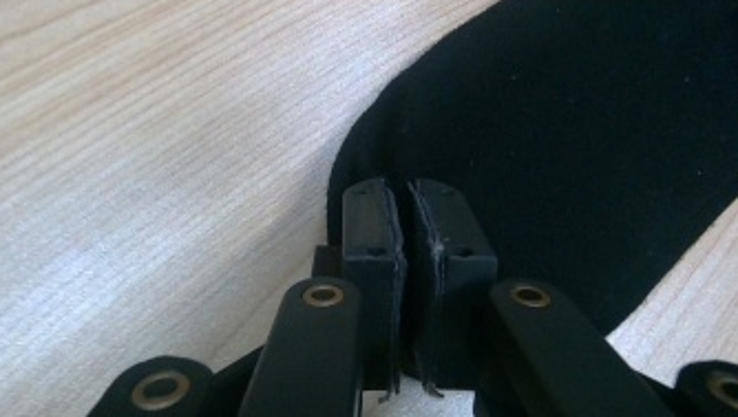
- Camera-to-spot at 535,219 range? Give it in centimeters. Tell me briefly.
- Depth: 11.1 cm.
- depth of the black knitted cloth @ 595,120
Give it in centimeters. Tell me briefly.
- Roughly 12.9 cm from the viewpoint.
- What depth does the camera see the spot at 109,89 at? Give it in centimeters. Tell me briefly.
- Looks like 12.2 cm.
